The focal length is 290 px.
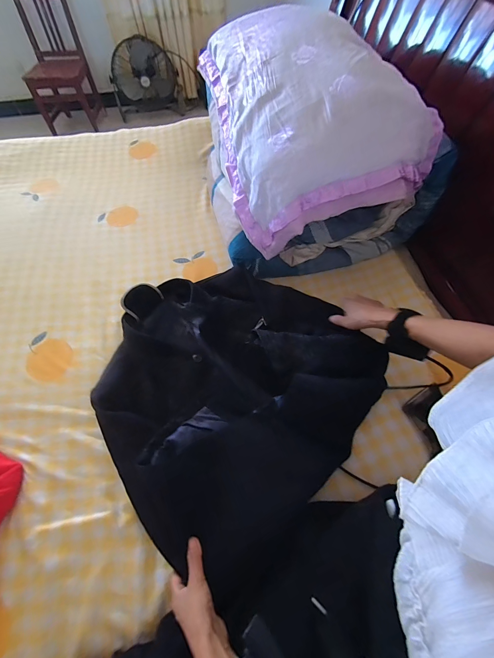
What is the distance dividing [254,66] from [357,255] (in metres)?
0.498

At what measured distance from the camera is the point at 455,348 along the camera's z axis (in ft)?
1.296

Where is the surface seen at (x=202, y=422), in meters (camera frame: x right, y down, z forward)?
(-0.083, 0.175, 0.542)

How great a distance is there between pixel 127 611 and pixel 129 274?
68.1cm

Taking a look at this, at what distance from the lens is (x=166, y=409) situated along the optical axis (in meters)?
0.570

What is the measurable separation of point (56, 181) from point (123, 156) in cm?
25.4

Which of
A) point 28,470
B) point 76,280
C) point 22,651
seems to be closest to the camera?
point 22,651

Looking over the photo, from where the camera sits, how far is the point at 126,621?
437 mm

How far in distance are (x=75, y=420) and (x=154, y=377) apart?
0.172 meters

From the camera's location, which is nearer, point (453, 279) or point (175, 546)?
point (175, 546)

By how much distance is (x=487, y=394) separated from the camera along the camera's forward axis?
0.293m

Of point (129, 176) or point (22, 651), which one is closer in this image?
point (22, 651)

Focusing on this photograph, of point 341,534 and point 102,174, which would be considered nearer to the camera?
point 341,534

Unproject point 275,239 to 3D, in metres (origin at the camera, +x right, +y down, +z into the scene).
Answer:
(0.061, -0.189, 0.614)

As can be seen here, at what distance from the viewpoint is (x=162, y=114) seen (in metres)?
2.279

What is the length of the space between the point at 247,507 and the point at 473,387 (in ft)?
1.274

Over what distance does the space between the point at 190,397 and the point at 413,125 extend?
25.94 inches

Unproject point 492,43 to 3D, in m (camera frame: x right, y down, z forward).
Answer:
(0.561, -0.654, 0.664)

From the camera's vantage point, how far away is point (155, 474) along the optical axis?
479 millimetres

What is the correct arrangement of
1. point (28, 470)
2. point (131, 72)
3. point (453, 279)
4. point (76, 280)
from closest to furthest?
point (28, 470)
point (453, 279)
point (76, 280)
point (131, 72)

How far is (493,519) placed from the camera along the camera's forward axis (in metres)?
0.166

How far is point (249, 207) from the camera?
2.036 feet

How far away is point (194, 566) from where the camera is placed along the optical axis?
413 millimetres
